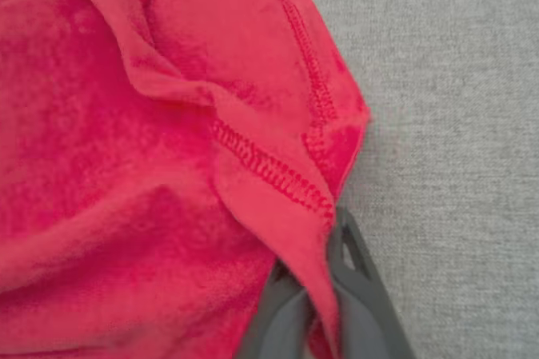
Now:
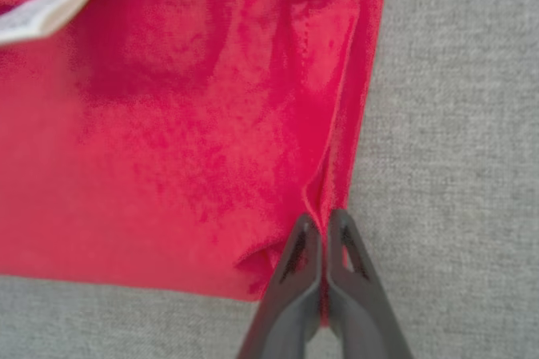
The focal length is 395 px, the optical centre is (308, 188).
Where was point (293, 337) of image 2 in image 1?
on the gripper
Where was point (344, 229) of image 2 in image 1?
on the gripper
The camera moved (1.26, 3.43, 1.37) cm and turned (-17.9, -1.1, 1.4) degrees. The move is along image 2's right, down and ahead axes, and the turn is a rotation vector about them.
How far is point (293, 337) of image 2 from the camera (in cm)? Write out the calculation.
Same point in image 1: it moves with the camera, so can't triangulate
Depth: about 6.9 cm
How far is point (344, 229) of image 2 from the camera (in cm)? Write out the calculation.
Same point in image 1: it moves with the camera, so can't triangulate
Depth: about 9.5 cm
